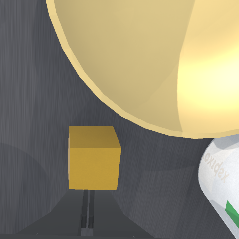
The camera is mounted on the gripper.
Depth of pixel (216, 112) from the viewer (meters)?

0.16 m

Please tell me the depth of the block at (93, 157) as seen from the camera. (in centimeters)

15 cm

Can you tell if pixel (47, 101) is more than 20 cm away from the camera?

no

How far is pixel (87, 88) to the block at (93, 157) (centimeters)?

4 cm

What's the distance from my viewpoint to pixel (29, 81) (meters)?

0.15 m

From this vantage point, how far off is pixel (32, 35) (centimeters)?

14 cm

